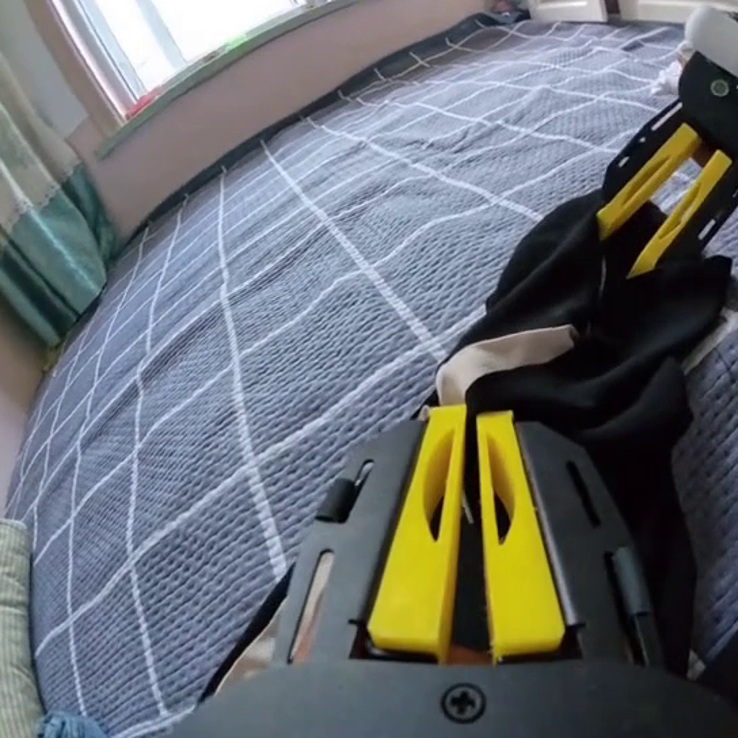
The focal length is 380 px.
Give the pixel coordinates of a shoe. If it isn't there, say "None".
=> None
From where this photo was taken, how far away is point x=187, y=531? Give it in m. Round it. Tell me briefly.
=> Approximately 0.34 m.
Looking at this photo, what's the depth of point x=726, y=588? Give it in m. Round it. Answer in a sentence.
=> It's 0.12 m away.
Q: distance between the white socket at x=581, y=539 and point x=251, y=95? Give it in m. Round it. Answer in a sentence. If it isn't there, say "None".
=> None
